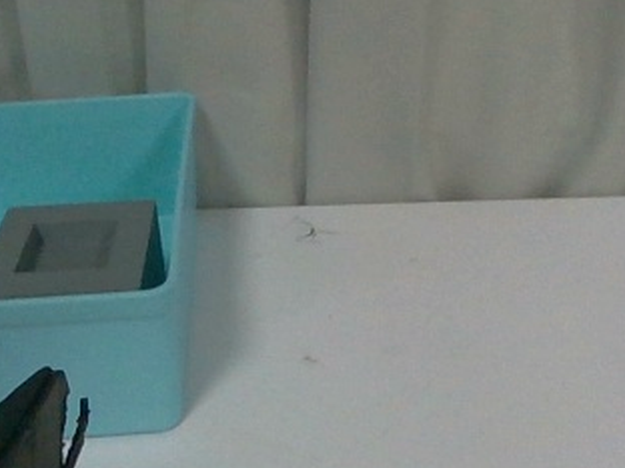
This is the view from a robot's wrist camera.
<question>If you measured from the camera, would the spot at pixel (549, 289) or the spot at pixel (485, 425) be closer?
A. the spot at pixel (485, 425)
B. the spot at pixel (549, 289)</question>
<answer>A</answer>
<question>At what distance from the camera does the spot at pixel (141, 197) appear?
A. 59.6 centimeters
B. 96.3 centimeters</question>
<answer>A</answer>
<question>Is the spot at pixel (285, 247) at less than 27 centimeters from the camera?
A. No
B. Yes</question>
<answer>A</answer>
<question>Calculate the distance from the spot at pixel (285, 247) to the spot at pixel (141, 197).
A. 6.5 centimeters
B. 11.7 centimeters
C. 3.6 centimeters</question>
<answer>B</answer>
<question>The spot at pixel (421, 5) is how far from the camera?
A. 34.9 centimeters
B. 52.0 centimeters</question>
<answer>B</answer>
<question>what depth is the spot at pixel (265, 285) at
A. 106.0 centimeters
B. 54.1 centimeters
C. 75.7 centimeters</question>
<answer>B</answer>
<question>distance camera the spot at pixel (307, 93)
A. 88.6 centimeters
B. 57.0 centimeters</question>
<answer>B</answer>
